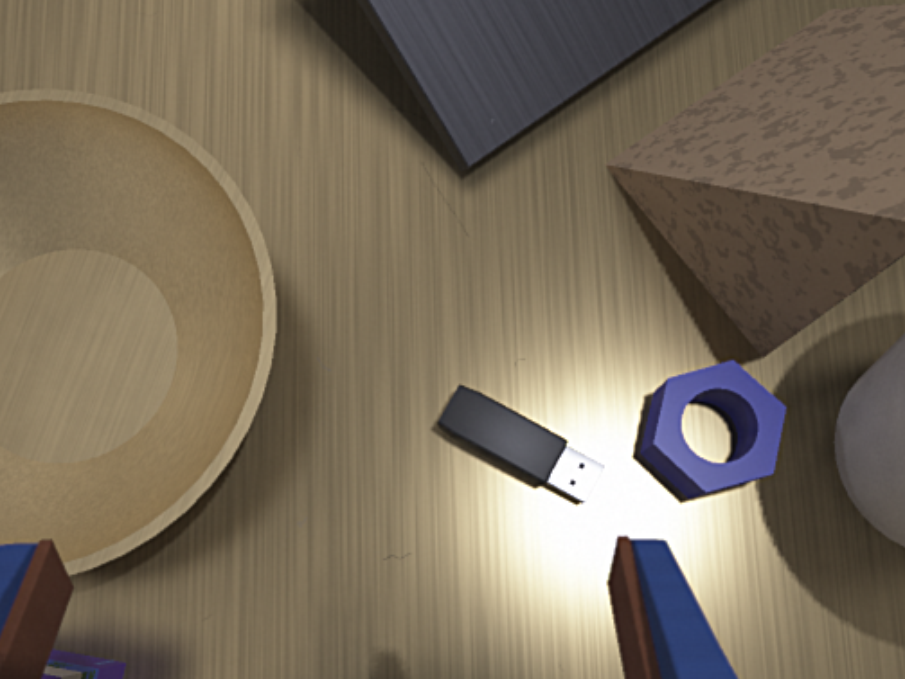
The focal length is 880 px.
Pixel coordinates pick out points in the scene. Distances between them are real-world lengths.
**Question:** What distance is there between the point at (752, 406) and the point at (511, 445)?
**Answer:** Around 6.5 centimetres.

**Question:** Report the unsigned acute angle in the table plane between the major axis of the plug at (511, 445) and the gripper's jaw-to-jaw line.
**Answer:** Around 30°.

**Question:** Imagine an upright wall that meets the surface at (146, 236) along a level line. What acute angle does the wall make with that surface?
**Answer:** Around 56°.

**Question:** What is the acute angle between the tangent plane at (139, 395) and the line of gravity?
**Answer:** Around 90°.

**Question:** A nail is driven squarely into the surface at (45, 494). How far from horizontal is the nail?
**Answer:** Around 56°.

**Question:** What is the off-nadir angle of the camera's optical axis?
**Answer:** Around 16°.

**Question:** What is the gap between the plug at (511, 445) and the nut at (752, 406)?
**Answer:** Around 1.2 centimetres.

